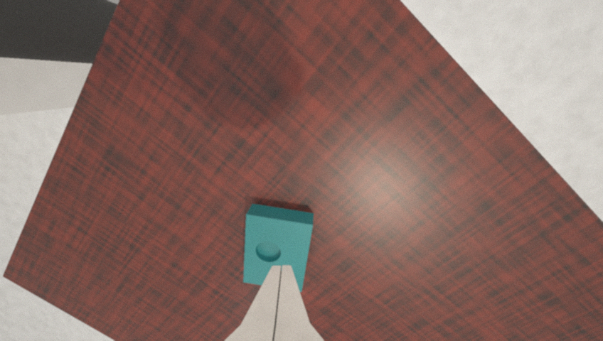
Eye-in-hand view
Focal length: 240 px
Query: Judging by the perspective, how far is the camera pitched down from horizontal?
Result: 68°.
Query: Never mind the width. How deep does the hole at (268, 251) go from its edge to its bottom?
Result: 0.6 centimetres.
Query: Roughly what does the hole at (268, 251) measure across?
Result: 2.5 centimetres.
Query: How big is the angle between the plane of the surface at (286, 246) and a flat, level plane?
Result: 0°.
